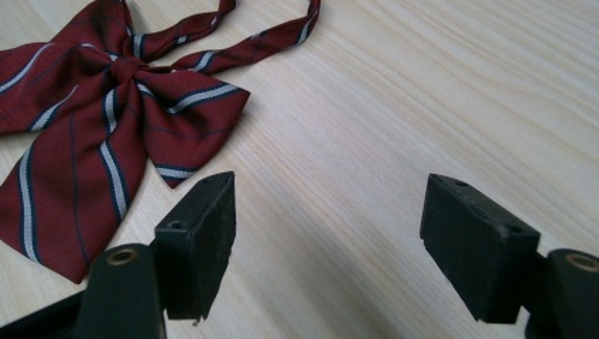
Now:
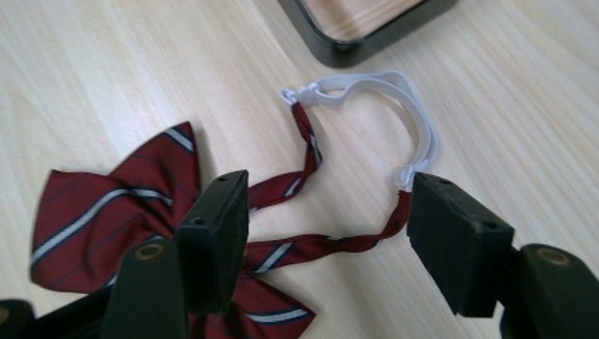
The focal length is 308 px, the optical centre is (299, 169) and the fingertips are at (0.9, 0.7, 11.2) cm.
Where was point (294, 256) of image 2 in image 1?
[225, 58]
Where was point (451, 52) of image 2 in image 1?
out of view
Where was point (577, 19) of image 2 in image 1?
out of view
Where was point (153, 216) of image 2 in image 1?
[87, 50]
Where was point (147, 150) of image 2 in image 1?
[82, 15]
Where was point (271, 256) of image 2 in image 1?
[201, 59]
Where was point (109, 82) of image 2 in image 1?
out of view
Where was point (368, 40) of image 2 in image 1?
out of view
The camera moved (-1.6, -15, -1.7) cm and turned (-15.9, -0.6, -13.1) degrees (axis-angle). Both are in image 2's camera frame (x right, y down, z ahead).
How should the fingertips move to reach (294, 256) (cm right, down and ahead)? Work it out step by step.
In image 1: (225, 58)
Lens distortion: small
Without the rotation = (225, 58) rotated by (15.9, 0.6, 13.1) degrees = (259, -68)
Disparity in y = -68 − 256 = -324 px
Pixels from centre = -68 − 169 = -237 px
Depth = (focal length × move down − pixels from centre × move ahead) ÷ disparity = (308 × (-15) − (-237) × (-1.7)) ÷ (-324) = (-4620 − 402.9) ÷ (-324) = -5022.9 ÷ (-324) = 15.5 cm
Right of the camera = (x − centre x) × depth ÷ focal length = (294 − 299) × 15.5 ÷ 308 = -0.3 cm
Down from the camera = (y − centre y) × depth ÷ focal length = (256 − 169) × 15.5 ÷ 308 = 4.4 cm
From the fingertips = (right, down, depth) − fingertips = (-0.3, 4.4, 15.5) − (0.9, 0.7, 11.2) = (-1.2, 3.7, 4.3) cm
Between the fingers? no
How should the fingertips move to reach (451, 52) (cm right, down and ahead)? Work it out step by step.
In image 1: out of view, so can't triangulate
Depth ≈ 17.1 cm
Right of the camera = (x − centre x) × depth ÷ focal length = (451 − 299) × 17.1 ÷ 308 = 8.4 cm
Down from the camera = (y − centre y) × depth ÷ focal length = (52 − 169) × 17.1 ÷ 308 = -6.5 cm
From the fingertips = (right, down, depth) − fingertips = (8.4, -6.5, 17.1) − (0.9, 0.7, 11.2) = (7.5, -7.2, 5.9) cm
Between the fingers? no
